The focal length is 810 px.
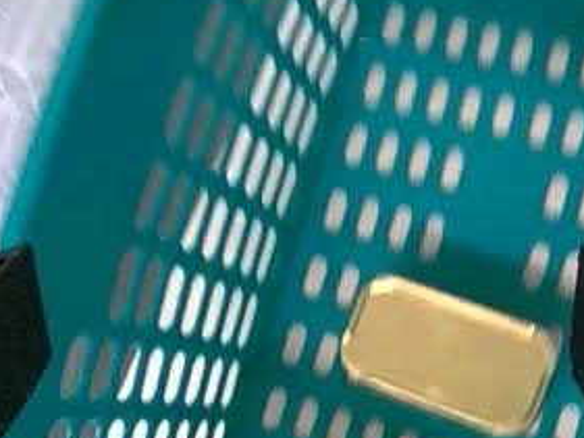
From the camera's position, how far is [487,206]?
41.5cm

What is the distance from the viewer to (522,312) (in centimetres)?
40.1

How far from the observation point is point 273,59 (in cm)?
36.8

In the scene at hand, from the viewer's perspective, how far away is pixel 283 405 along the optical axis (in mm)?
419

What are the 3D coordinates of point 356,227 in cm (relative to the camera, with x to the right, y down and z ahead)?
(3.5, 0.5, 42.8)

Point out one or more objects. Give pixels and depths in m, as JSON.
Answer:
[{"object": "can", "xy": [447, 360], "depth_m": 0.353}]

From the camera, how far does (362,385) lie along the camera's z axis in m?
0.411

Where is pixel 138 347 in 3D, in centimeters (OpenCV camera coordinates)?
(-5.9, 5.0, 31.9)

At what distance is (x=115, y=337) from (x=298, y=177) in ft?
0.476

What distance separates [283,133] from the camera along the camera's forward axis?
392mm

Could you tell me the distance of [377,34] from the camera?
444 mm

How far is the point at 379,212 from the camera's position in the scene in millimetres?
427

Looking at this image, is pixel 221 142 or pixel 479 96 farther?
pixel 479 96

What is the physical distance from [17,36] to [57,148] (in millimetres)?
412

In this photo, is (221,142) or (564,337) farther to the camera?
(564,337)

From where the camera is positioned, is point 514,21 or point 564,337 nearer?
point 564,337

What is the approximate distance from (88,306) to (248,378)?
0.150m

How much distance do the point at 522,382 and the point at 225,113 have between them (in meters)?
0.172
